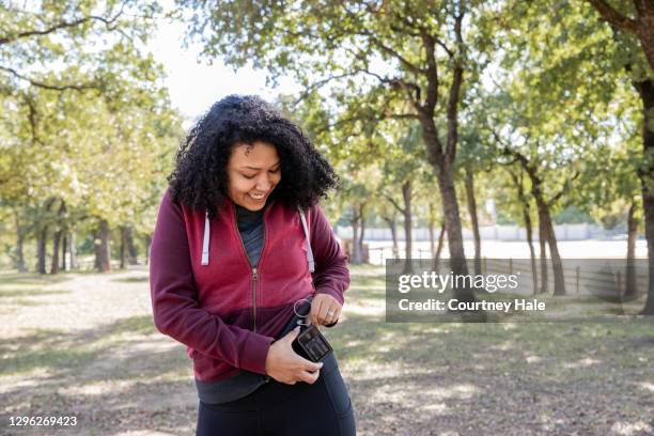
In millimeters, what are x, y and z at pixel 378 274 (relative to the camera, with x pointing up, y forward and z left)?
(-2968, 34844, -2741)

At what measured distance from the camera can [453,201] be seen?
47.1 feet

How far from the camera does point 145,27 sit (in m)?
13.8

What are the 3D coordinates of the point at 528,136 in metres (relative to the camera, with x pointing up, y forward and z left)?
(2.59, 20.84, -6.37)

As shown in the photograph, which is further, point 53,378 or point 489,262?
point 489,262

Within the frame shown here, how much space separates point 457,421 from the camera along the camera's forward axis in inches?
241

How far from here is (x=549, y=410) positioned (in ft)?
20.9

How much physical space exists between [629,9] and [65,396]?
9.91 m

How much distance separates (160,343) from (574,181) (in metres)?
13.2

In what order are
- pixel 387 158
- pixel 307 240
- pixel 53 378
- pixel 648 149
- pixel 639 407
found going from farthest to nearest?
pixel 387 158 > pixel 648 149 > pixel 53 378 > pixel 639 407 > pixel 307 240

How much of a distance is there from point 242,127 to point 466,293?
14.4 m

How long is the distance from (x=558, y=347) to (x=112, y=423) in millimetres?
6876

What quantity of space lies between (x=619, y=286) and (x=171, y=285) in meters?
16.6

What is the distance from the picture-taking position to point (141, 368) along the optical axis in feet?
31.8

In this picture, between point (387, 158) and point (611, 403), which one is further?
point (387, 158)

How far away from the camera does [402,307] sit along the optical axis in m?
16.4

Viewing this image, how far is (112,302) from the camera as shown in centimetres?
2081

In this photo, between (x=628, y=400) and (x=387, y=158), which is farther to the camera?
(x=387, y=158)

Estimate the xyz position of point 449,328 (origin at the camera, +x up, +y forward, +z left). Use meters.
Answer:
(-2.18, 12.99, -2.41)

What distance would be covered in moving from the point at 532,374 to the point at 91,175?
13397mm

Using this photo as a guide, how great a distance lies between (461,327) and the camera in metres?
13.1

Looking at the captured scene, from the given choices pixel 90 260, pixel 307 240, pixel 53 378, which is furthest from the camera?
pixel 90 260

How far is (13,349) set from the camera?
38.3 feet
